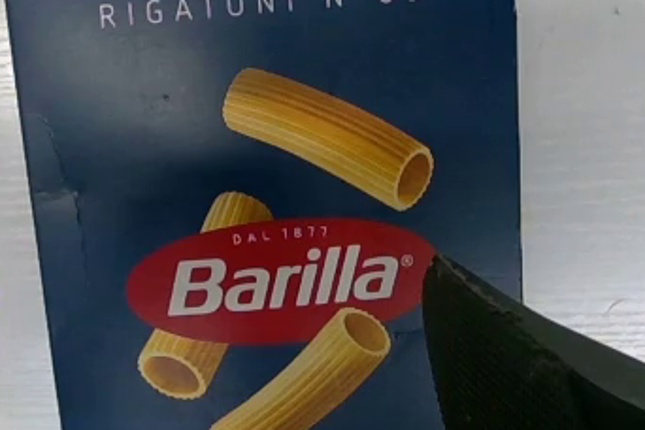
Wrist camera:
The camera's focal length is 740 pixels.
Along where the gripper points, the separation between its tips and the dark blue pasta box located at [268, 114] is 2.4 in.
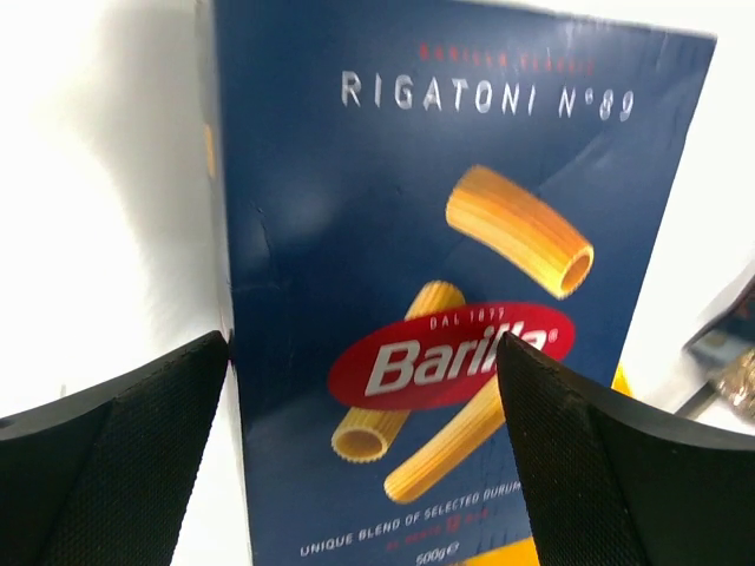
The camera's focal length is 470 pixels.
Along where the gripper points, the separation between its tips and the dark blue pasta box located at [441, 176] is 0.4 in.
